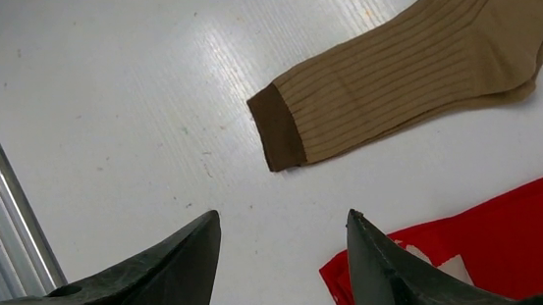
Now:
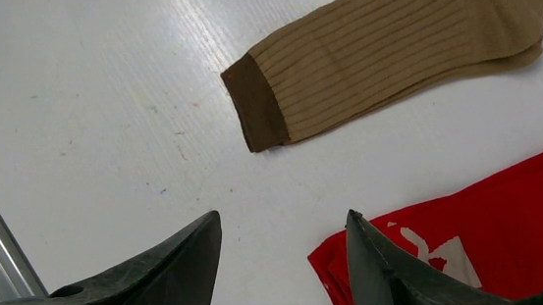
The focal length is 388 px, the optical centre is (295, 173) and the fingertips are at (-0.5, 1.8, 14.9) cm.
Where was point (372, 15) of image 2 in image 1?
[383, 52]
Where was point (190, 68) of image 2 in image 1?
[219, 95]
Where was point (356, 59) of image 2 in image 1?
[369, 90]
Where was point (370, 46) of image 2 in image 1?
[381, 80]
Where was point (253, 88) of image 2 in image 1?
[275, 114]
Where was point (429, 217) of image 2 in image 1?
[433, 236]
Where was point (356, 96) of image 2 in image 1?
[368, 124]
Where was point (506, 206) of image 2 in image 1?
[503, 227]
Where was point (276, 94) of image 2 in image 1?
[295, 120]
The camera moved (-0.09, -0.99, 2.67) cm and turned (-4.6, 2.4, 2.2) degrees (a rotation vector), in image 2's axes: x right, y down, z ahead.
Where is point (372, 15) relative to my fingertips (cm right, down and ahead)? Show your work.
Match in image 1: (383, 52)
Lens distortion: small
Corrected for the turn = (383, 52) rotated by (4.6, -2.4, -2.2) degrees = (363, 15)
Shift in x = 363 - 372 = -9 px, too small to triangulate
Estimated depth ≈ 25.0 cm
Right of the camera = (x - centre x) × depth / focal length = (372 - 295) × 25.0 / 388 = 5.0 cm
Down from the camera = (y - centre y) × depth / focal length = (15 - 173) × 25.0 / 388 = -10.2 cm
From the fingertips = (right, down, depth) - fingertips = (5.0, -10.2, 25.0) - (-0.5, 1.8, 14.9) = (5.5, -12.0, 10.1) cm
Would closing now pinch that exact spot? no
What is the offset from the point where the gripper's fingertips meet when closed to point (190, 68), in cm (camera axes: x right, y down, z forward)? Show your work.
Match in image 1: (219, 95)
Lens distortion: small
Corrected for the turn = (219, 95) rotated by (4.6, -2.4, -2.2) degrees = (197, 64)
Shift in x = 197 - 190 = 7 px, too small to triangulate
Estimated depth ≈ 30.1 cm
Right of the camera ≈ -8.3 cm
Down from the camera ≈ -8.2 cm
From the fingertips = (right, down, depth) - fingertips = (-8.3, -8.2, 30.1) - (-0.5, 1.8, 14.9) = (-7.8, -10.0, 15.2) cm
Would closing now pinch that exact spot? no
